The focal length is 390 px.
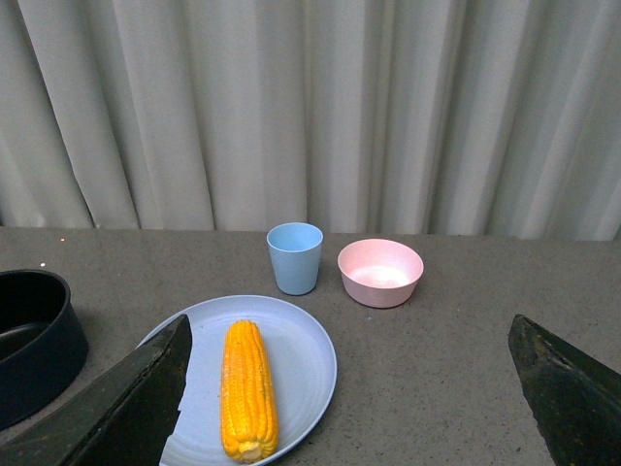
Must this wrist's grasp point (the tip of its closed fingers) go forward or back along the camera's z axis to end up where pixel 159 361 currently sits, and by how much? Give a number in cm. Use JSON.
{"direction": "back", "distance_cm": 1.9}

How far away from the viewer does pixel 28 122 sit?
0.623m

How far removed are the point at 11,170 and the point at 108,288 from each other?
0.323 meters

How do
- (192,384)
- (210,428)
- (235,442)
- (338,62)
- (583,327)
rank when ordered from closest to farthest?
(235,442) < (210,428) < (192,384) < (583,327) < (338,62)

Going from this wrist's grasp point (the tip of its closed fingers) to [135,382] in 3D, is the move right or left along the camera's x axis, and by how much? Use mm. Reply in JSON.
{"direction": "left", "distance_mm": 42}

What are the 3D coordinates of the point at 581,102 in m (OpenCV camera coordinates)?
(0.407, -0.204, 0.575)

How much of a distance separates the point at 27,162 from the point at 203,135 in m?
0.311

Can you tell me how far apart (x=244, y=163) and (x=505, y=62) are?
1.412ft

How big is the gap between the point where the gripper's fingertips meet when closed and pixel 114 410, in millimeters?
54

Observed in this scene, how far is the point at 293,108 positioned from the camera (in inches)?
24.07

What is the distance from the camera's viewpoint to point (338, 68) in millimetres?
584

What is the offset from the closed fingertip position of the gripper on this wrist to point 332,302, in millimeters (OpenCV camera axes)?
(22, 68, 443)

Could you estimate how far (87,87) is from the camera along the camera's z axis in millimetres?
588

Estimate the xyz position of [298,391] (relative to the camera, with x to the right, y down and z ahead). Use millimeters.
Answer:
(-13, 163, 407)

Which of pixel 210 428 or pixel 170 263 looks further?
pixel 170 263

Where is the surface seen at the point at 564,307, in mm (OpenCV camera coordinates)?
(350, 96, 529)

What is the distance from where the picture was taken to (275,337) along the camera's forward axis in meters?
0.477

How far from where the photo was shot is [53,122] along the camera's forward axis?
63.8 centimetres

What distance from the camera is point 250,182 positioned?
0.672m

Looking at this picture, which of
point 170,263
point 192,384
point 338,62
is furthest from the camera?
point 170,263

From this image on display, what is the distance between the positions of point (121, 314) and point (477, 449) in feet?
1.501

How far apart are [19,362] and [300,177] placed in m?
0.462

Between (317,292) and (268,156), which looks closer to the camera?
(317,292)

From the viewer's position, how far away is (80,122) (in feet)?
1.986

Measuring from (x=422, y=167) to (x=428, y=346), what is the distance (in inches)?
12.40

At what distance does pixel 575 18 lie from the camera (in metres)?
0.541
